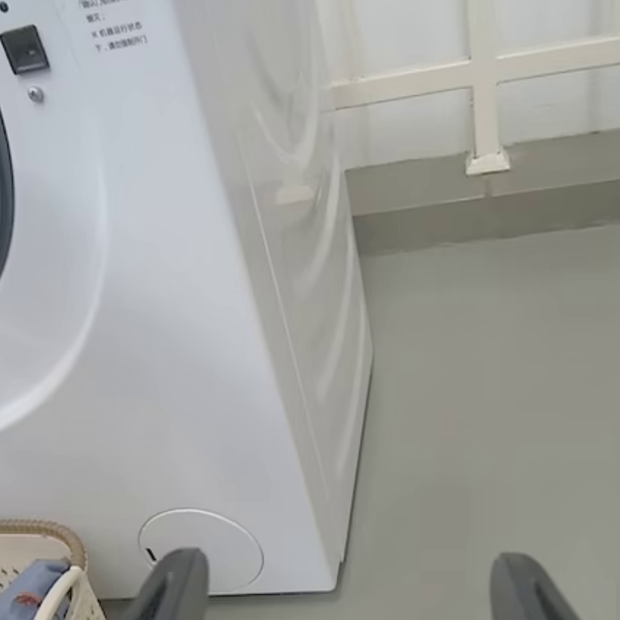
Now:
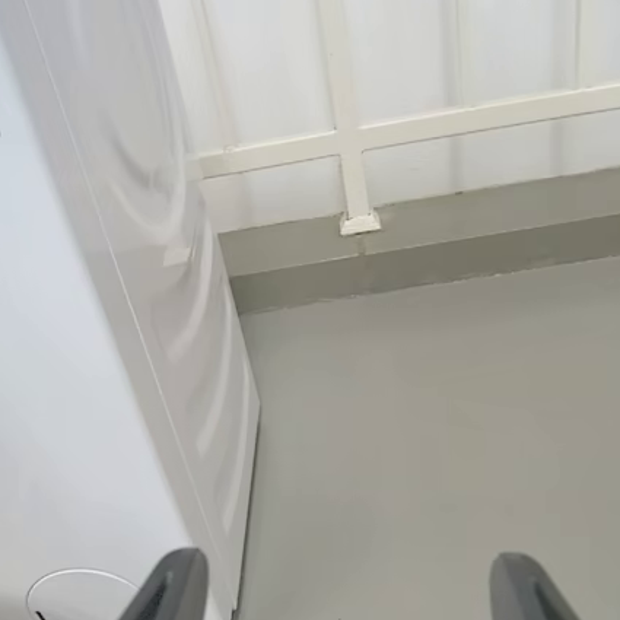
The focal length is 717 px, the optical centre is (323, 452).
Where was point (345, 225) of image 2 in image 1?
[471, 164]
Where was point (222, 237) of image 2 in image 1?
[347, 172]
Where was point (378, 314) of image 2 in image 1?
[500, 262]
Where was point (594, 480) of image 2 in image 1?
out of view
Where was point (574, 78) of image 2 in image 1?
out of view
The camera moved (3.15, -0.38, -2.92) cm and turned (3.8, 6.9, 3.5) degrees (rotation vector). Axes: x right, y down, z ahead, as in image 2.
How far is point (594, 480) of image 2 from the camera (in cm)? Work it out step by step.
Same point in image 1: out of view, so can't triangulate
Depth ≈ 72.7 cm
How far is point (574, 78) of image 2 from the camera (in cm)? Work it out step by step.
Same point in image 1: out of view, so can't triangulate
Depth ≈ 113.6 cm
